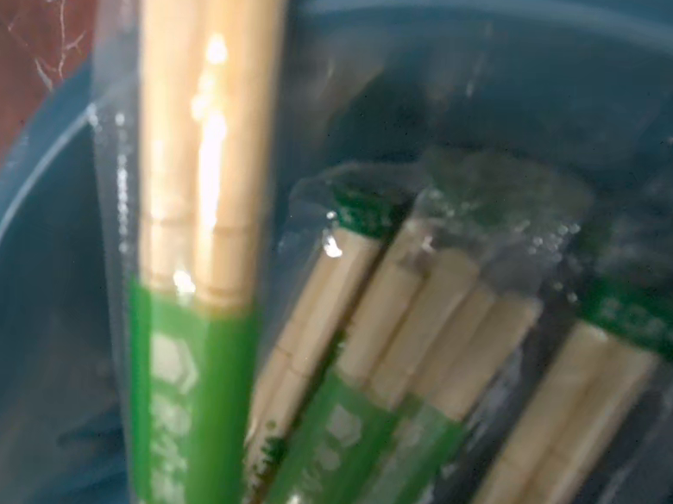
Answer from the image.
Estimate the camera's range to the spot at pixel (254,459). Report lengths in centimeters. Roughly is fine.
11 centimeters
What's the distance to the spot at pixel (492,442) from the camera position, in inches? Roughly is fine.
4 inches
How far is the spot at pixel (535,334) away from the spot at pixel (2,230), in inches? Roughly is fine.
3 inches
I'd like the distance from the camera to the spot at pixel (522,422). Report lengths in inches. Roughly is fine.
4 inches
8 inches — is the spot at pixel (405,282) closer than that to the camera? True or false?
true
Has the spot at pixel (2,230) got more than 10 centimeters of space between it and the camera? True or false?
false
